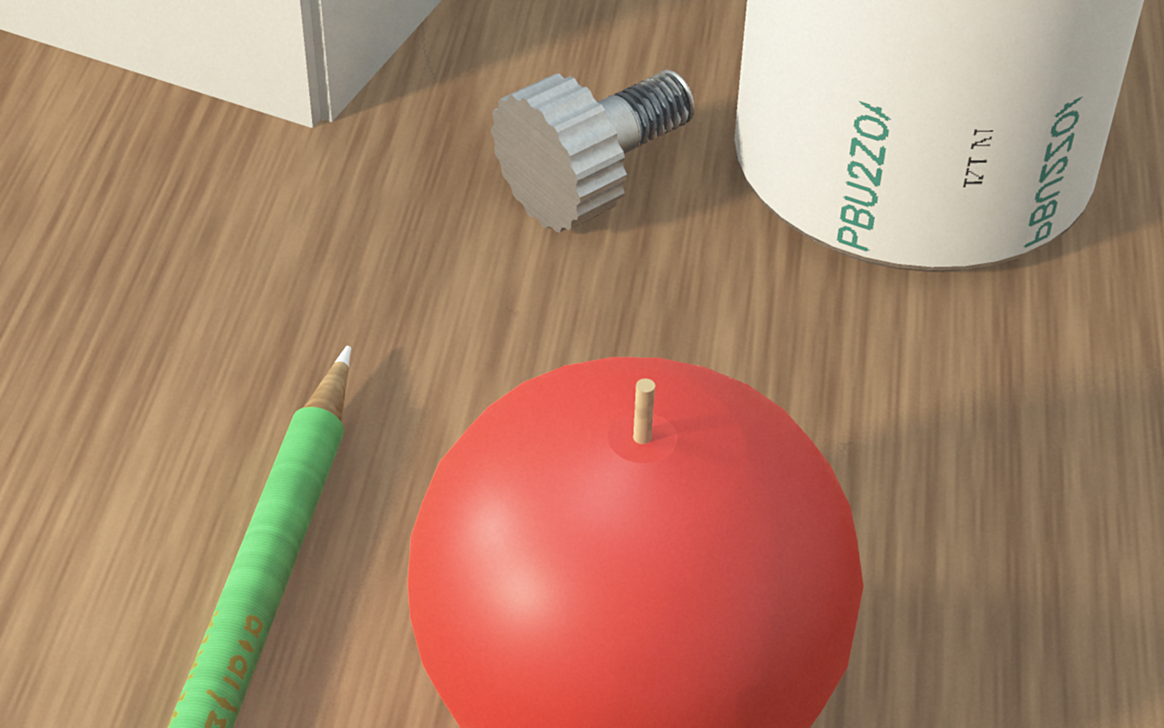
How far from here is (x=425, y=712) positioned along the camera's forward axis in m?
0.309

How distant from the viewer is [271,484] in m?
0.330

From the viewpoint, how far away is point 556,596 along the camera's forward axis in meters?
0.258

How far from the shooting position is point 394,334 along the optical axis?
369 millimetres

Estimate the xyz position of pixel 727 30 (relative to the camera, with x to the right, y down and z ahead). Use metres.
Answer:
(0.033, -0.075, 0.439)

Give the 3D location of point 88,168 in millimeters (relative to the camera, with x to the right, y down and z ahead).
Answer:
(-101, -40, 401)

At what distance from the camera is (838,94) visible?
0.357 metres

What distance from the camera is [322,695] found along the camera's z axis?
310 mm

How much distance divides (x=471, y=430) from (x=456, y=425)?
7.0 centimetres

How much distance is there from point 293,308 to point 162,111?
0.226 ft

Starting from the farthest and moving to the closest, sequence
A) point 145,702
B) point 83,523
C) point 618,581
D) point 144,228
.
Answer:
point 144,228, point 83,523, point 145,702, point 618,581

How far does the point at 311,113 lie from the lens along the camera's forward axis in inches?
16.11

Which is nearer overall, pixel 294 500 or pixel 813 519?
pixel 813 519

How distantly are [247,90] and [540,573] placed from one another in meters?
0.187

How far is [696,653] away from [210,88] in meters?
0.210

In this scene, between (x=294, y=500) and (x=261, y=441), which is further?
(x=261, y=441)

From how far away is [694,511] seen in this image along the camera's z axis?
0.855 ft
